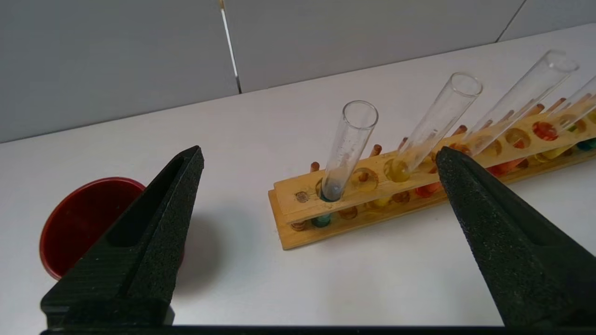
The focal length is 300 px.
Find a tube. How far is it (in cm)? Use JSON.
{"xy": [462, 89], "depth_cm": 17.1}
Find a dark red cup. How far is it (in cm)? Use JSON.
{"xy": [90, 210], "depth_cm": 25.2}
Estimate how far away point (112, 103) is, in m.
0.37
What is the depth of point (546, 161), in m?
0.35
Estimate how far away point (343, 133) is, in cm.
17.5
